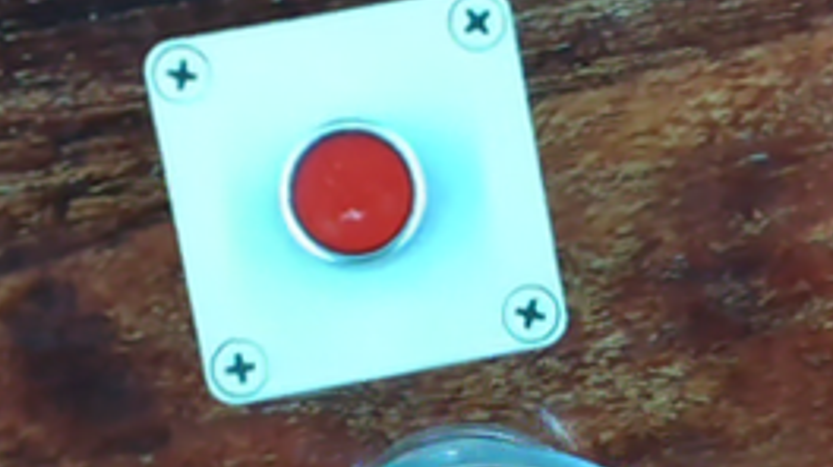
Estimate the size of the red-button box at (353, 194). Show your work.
Real span ≈ 2.4 cm
Edges: (353, 130), (353, 254)
Span in pixels = 254 - 130 = 124 px
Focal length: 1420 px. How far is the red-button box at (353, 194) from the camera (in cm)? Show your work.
Distance = focal length · real span / span in pixels = 1420 · 2.4 / 124 = 27.5 cm
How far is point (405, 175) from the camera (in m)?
0.274
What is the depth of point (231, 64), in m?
0.284
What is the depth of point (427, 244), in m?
0.286
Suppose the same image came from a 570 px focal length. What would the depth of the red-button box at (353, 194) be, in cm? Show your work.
Distance = focal length · real span / span in pixels = 570 · 2.4 / 124 = 11.0 cm
